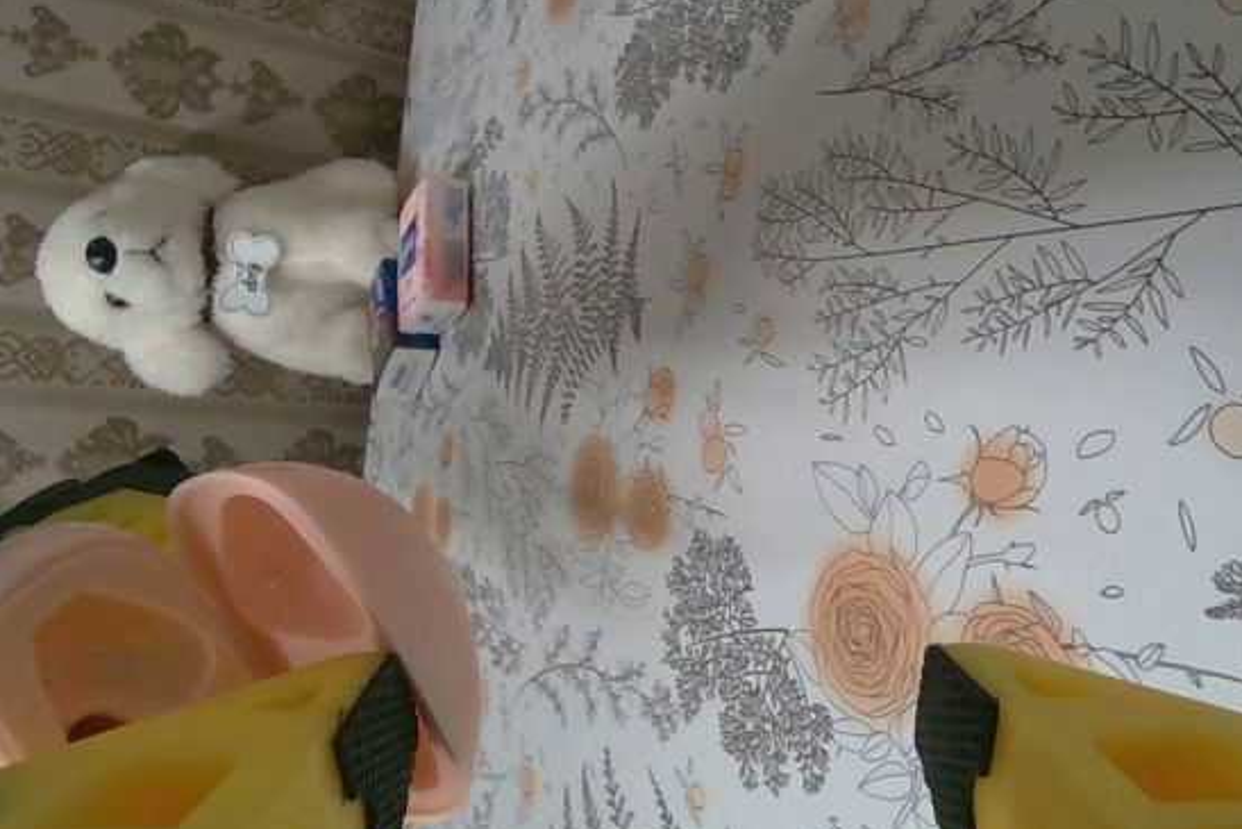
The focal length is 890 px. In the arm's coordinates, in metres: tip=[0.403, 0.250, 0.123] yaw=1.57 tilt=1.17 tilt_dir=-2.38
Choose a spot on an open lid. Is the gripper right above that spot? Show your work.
Open lid: at (334, 580)
Where the gripper would land: (1215, 653)
Gap right in the picture ≈ -0.012 m
Gap up in the picture ≈ 0.011 m
Picture right, in the arm's axes = (cos(yaw), sin(yaw)) = (cos(1.57), sin(1.57)) = (0.001, 1.000)
Picture up, in the arm's axes = (-sin(yaw), cos(yaw)) = (-1.000, 0.001)
Move = gap right × picture right + gap up × picture up = -0.012 × (0.001, 1.000) + 0.011 × (-1.000, 0.001) = (-0.011, -0.012) m
New position = tip + move = (0.403, 0.250) + (-0.011, -0.012) = (0.392, 0.238) m
Length of the move = √((-0.011)² + (-0.012)²) = 0.016 m
Lined up (within 0.02 m)? 0.016 < 0.02, so yes
